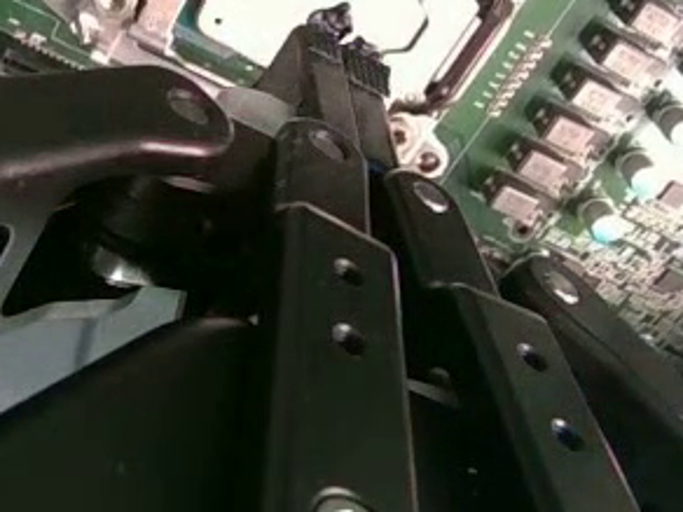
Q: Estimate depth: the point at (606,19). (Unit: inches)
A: Maybe 8.0 in.
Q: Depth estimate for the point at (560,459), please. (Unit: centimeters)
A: I'd estimate 8.5 cm.
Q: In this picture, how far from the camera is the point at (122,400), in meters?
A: Its depth is about 0.077 m.
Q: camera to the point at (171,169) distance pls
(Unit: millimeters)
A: 104 mm, roughly.
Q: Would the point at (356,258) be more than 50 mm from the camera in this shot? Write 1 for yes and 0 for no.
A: 1
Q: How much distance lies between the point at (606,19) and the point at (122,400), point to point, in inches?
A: About 6.3 in apart.
